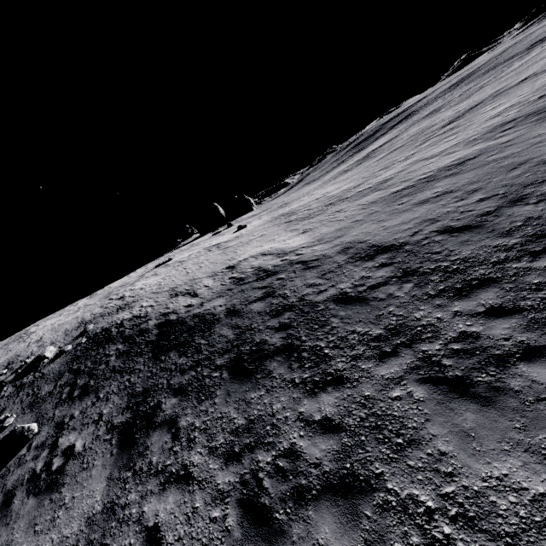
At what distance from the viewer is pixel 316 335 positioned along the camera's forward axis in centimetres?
807

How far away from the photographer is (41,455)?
9.72m

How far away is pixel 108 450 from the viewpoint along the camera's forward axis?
8.50 meters

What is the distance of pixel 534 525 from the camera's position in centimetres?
303

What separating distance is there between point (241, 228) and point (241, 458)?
36510 mm

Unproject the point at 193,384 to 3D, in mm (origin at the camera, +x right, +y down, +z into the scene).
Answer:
(-2703, 3772, 9250)

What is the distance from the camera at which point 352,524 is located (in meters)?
3.95

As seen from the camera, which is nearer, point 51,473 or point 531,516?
point 531,516

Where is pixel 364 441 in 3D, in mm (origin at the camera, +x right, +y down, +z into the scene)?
(1615, 2968, 4809)

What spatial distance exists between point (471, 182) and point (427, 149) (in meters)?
12.3

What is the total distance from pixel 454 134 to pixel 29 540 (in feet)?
96.9

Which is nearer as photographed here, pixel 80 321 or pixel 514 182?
pixel 514 182

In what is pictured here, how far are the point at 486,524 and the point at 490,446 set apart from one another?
0.95 m

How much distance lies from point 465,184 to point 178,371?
44.9 ft

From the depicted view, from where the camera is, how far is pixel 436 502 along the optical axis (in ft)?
12.0

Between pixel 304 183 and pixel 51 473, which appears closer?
pixel 51 473

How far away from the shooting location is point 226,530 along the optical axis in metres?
4.86

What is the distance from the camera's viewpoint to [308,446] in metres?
5.32

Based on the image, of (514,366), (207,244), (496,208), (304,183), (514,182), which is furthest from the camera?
(304,183)

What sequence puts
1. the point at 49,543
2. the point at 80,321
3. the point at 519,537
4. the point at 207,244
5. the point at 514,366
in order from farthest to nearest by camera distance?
the point at 207,244 → the point at 80,321 → the point at 49,543 → the point at 514,366 → the point at 519,537

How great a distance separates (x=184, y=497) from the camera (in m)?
5.83

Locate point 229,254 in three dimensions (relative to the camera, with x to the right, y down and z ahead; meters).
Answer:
(-3.67, -1.53, 22.80)

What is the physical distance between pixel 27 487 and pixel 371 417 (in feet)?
36.2
